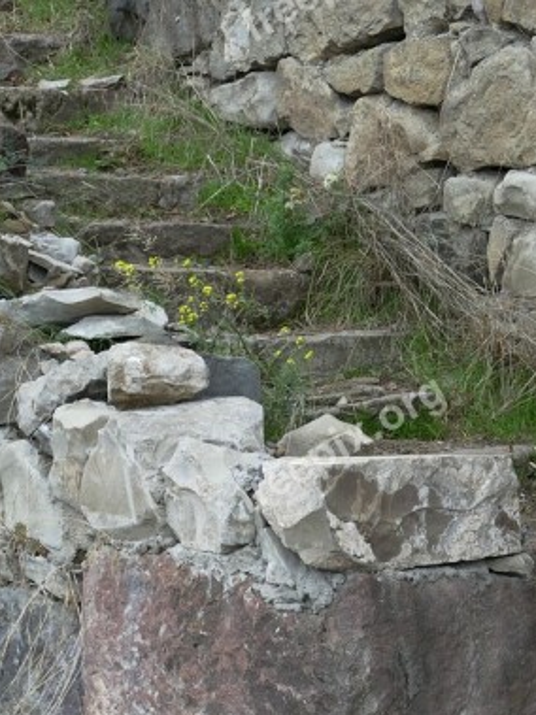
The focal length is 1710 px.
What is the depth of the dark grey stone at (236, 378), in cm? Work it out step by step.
Edges: (204, 391), (262, 391)
Real size ≈ 12.1 cm
Size in pixels = 262 − 204 = 58 px
Distance = focal length × real size ÷ size in pixels = 1710 × 12.1 ÷ 58 = 356.7 cm
